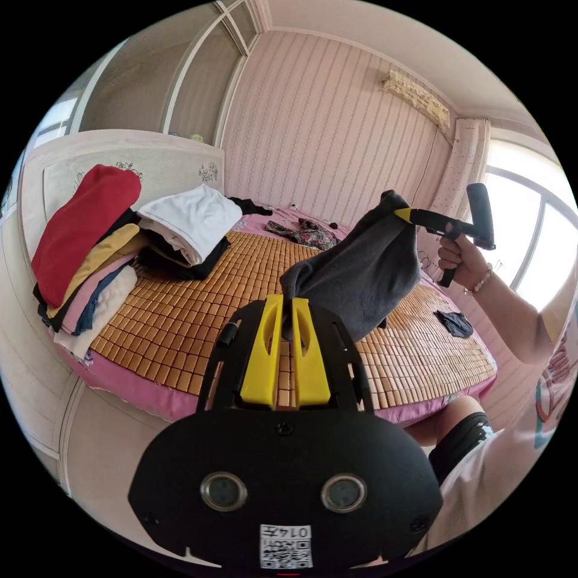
**Question:** At which pixel can you see the bamboo mat, and how far away, in centimetres? Format: JSON
**Answer:** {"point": [180, 313], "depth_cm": 40.4}

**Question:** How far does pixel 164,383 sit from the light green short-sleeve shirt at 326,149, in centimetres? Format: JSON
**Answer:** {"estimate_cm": null}

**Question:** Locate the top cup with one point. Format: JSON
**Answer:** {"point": null}

